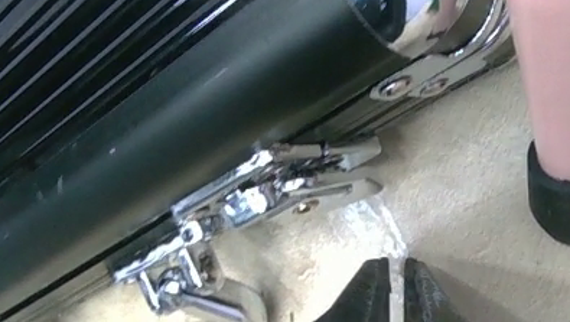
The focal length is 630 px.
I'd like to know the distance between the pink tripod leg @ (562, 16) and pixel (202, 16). approx 0.051 m
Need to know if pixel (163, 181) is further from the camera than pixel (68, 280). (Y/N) N
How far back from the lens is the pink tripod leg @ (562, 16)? Somewhere near 0.074 m.
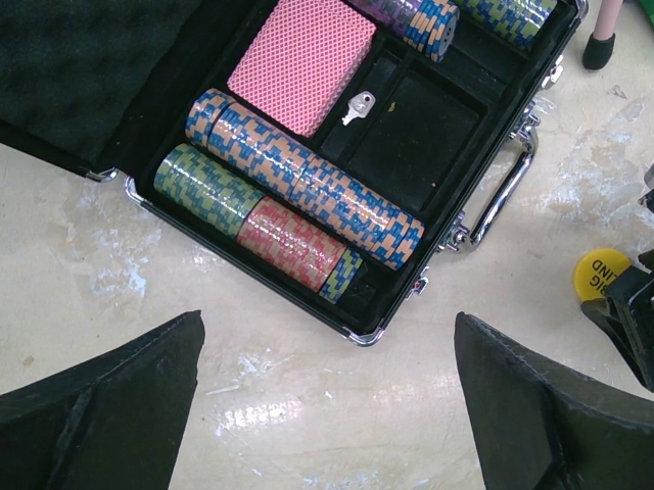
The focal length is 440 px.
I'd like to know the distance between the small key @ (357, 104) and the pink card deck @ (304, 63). approx 0.049 m
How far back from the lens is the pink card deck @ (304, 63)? Somewhere near 0.314 m.
